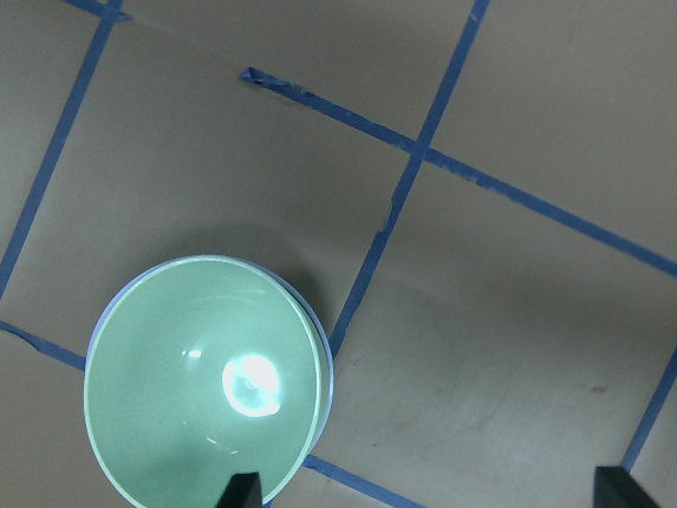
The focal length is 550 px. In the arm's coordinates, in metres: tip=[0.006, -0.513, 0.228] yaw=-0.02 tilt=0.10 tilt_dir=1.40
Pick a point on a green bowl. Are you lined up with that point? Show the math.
Green bowl: pixel (208, 383)
Going straight down, the gripper lands at: (396, 359)
Offset right in the picture ~ -0.135 m
Offset up in the picture ~ -0.013 m
Picture right, in the arm's axes = (cos(yaw), sin(yaw)) = (cos(-0.02), sin(-0.02)) = (1.000, -0.020)
Picture up, in the arm's axes = (-sin(yaw), cos(yaw)) = (0.020, 1.000)
Move = offset right * picture right + offset up * picture up = -0.135 * (1.000, -0.020) + (-0.013) * (0.020, 1.000) = (-0.135, -0.010) m
Goal = tip + move = (0.006, -0.513) + (-0.135, -0.010) = (-0.129, -0.523) m
Distance to move = sqrt((-0.135)**2 + (-0.010)**2) = 0.135 m
Lined up (within 0.02 m)? 0.135 >= 0.02, so no
